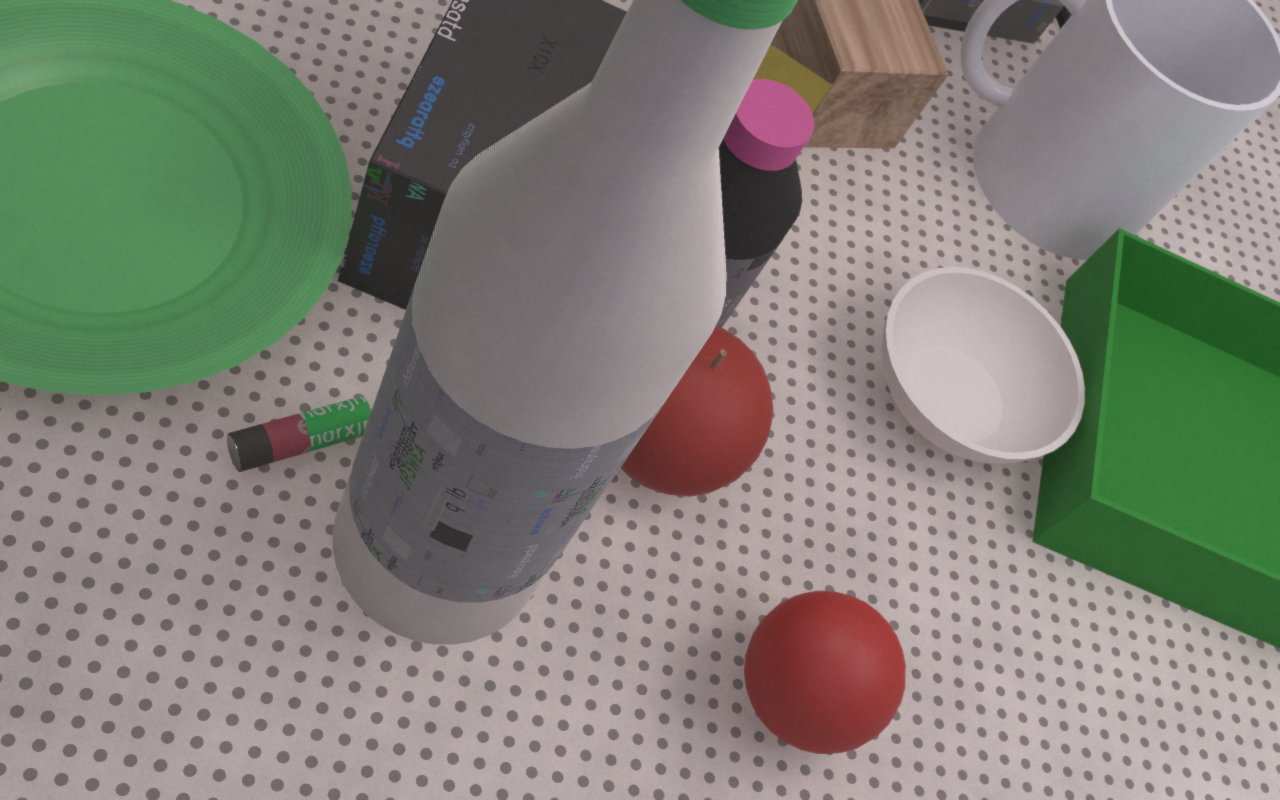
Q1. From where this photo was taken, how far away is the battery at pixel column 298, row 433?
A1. 20.0 inches

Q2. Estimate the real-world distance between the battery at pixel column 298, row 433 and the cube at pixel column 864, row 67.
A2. 11.7 inches

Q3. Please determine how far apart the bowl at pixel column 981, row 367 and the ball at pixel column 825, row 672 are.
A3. 8.2 inches

